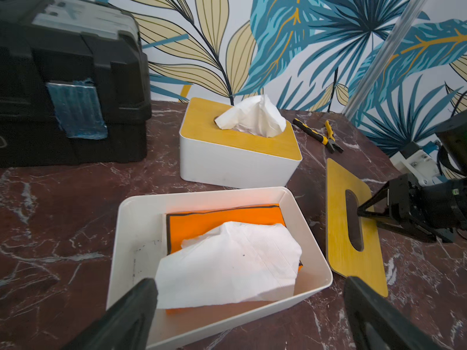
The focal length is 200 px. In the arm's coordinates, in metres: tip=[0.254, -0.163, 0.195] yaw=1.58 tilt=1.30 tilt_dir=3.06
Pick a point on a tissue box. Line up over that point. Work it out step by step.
Tissue box: at (231, 158)
Spot straight below the gripper: (197, 349)
Offset right in the picture ≈ 0.005 m
Offset up in the picture ≈ 0.222 m
Picture right, in the arm's axes = (cos(yaw), sin(yaw)) = (cos(1.58), sin(1.58)) = (-0.009, 1.000)
Picture up, in the arm's axes = (-sin(yaw), cos(yaw)) = (-1.000, -0.009)
Move = offset right · picture right + offset up · picture up = 0.005 · (-0.009, 1.000) + 0.222 · (-1.000, -0.009) = (-0.222, 0.003) m
New position = tip + move = (0.254, -0.163) + (-0.222, 0.003) = (0.032, -0.160) m
Length of the move = √((-0.222)² + 0.003²) = 0.222 m
Lined up before the move (within 0.02 m)? 0.222 ≥ 0.02, so no
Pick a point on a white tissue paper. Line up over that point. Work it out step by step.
White tissue paper: at (237, 264)
Spot straight below the gripper: (197, 349)
Offset right in the picture ≈ 0.020 m
Offset up in the picture ≈ 0.055 m
Picture right, in the arm's axes = (cos(yaw), sin(yaw)) = (cos(1.58), sin(1.58)) = (-0.009, 1.000)
Picture up, in the arm's axes = (-sin(yaw), cos(yaw)) = (-1.000, -0.009)
Move = offset right · picture right + offset up · picture up = 0.020 · (-0.009, 1.000) + 0.055 · (-1.000, -0.009) = (-0.055, 0.020) m
New position = tip + move = (0.254, -0.163) + (-0.055, 0.020) = (0.199, -0.143) m
Length of the move = √((-0.055)² + 0.020²) = 0.059 m
Lined up before the move (within 0.02 m)? 0.059 ≥ 0.02, so no
